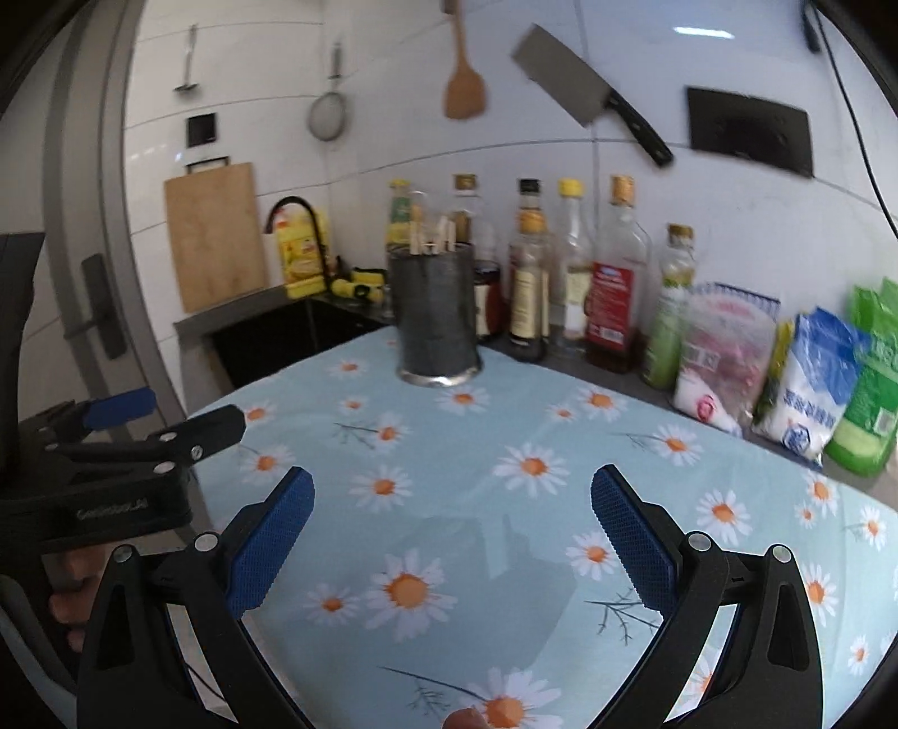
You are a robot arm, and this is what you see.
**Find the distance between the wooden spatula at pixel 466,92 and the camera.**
about 17.8in

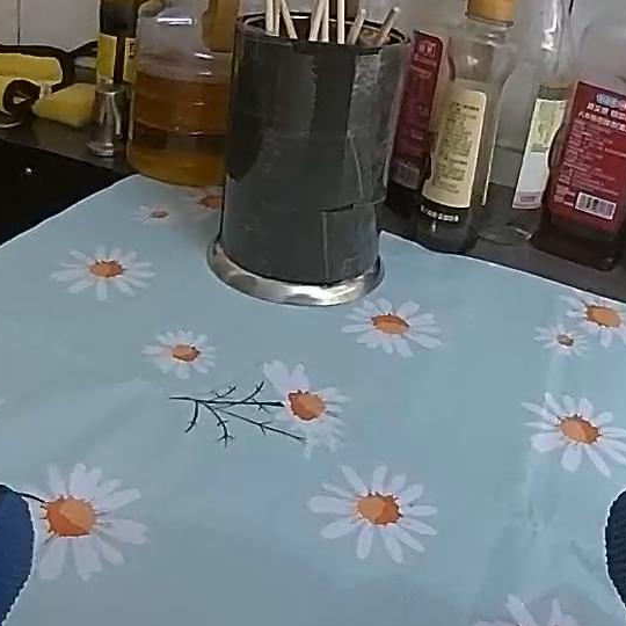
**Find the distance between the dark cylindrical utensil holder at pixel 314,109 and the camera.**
about 15.4in

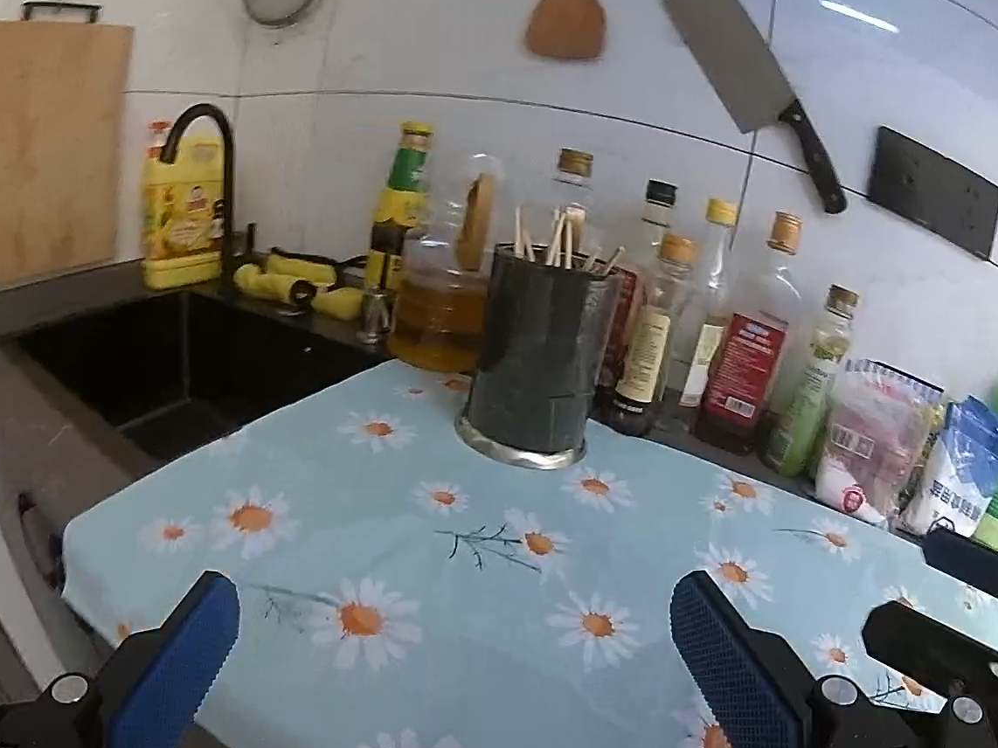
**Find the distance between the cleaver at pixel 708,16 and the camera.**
about 16.0in

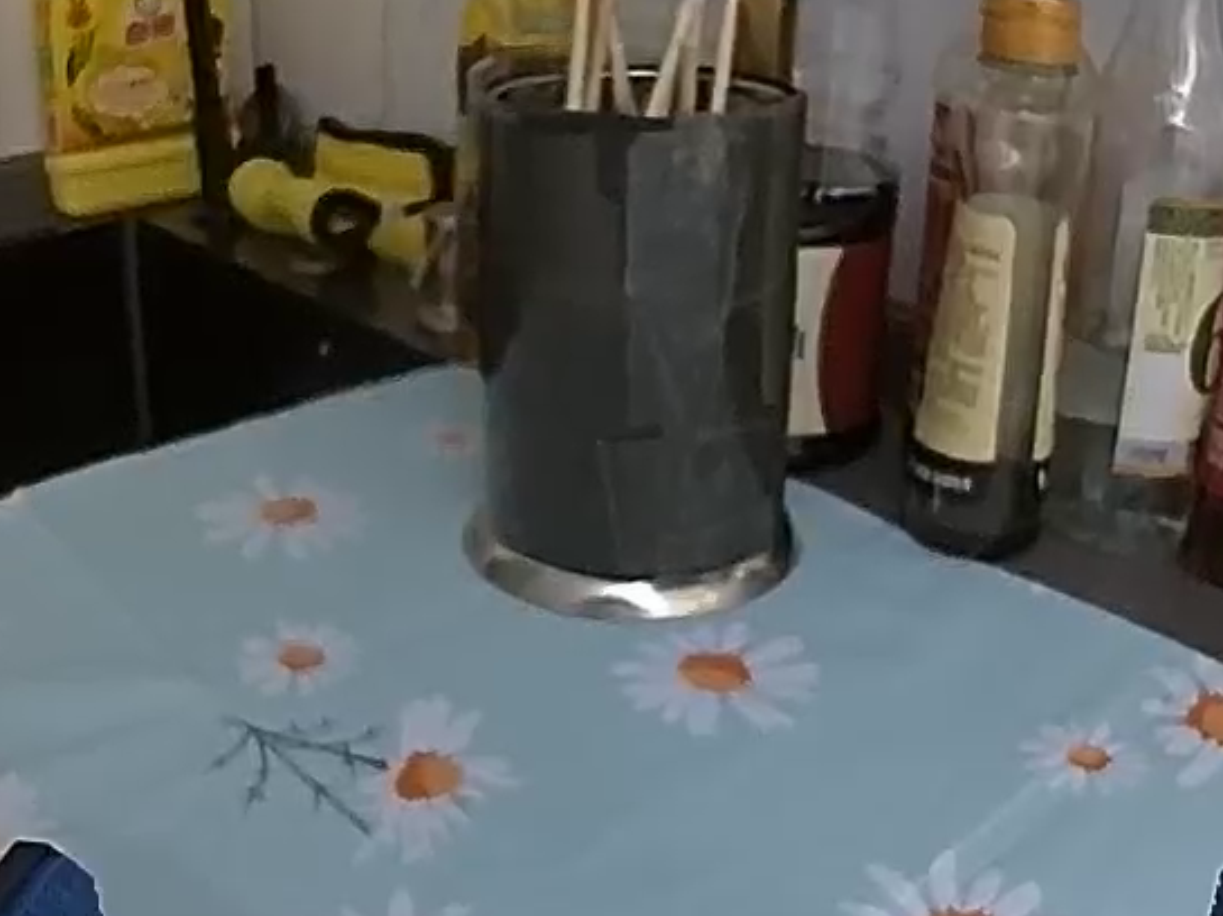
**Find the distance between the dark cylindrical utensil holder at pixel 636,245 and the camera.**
about 16.1in

